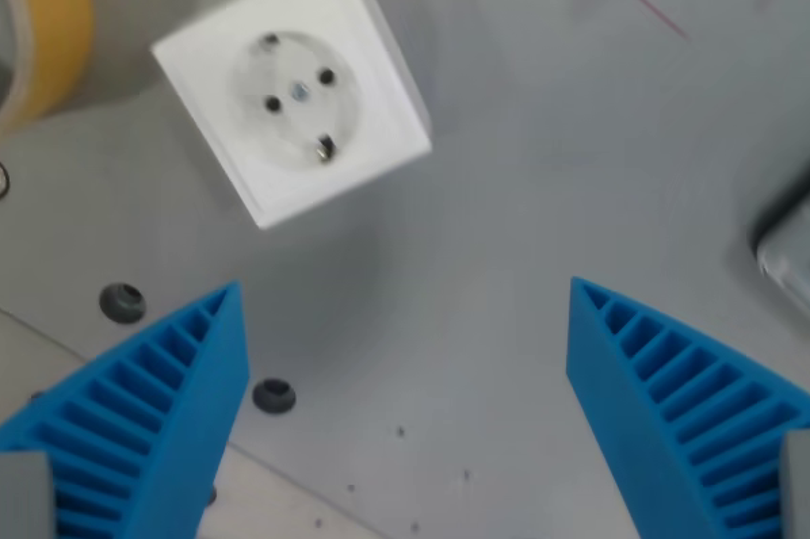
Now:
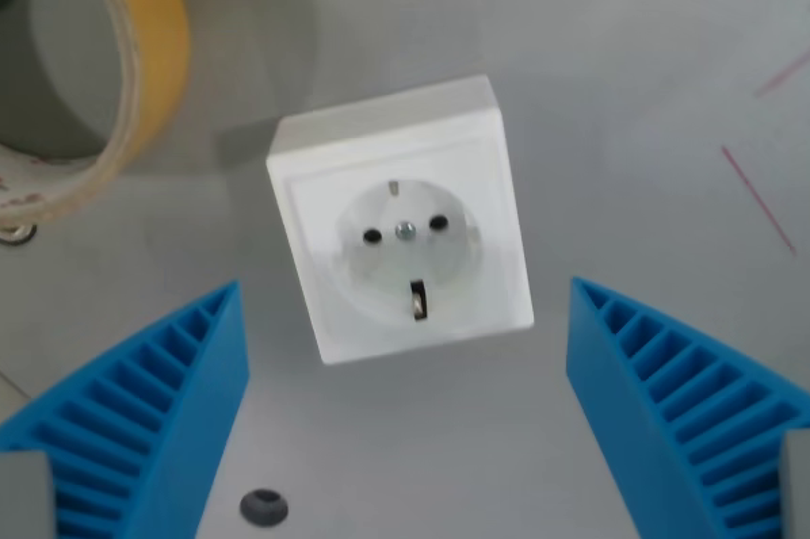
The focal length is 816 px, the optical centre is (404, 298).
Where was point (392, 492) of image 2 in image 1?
[381, 357]
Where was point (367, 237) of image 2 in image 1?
[269, 107]
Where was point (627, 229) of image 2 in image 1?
[522, 54]
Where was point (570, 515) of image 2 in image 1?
[550, 345]
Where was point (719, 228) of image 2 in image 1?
[607, 31]
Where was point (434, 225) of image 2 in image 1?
[323, 81]
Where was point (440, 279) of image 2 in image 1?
[341, 128]
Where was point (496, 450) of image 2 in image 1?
[463, 297]
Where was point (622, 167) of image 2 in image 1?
out of view
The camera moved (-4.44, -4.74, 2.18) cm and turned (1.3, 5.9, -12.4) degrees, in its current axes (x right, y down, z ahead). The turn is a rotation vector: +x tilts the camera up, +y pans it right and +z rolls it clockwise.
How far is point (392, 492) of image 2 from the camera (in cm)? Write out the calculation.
Match in image 1: (381, 357)
Lens distortion: small
Without the rotation = (381, 357) rotated by (-1.3, -5.9, 12.4) degrees = (283, 361)
Disparity in y = 361 − 492 = -131 px
Pixels from centre = 361 − 298 = 63 px
Depth = (focal length × move down − pixels from centre × move ahead) ÷ disparity = (816 × (-4.74) − 63 × 2.18) ÷ (-131) = (-3867.84 − 137.34) ÷ (-131) = -4005.18 ÷ (-131) = 30.6 cm
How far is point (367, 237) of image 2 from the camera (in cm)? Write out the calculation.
Match in image 1: (269, 107)
Lens distortion: small
Without the rotation = (269, 107) rotated by (-1.3, -5.9, 12.4) degrees = (226, 89)
Disparity in y = 89 − 237 = -148 px
Pixels from centre = 89 − 298 = -209 px
Depth = (focal length × move down − pixels from centre × move ahead) ÷ disparity = (816 × (-4.74) − (-209) × 2.18) ÷ (-148) = (-3867.84 − (-455.62)) ÷ (-148) = -3412.22 ÷ (-148) = 23.1 cm
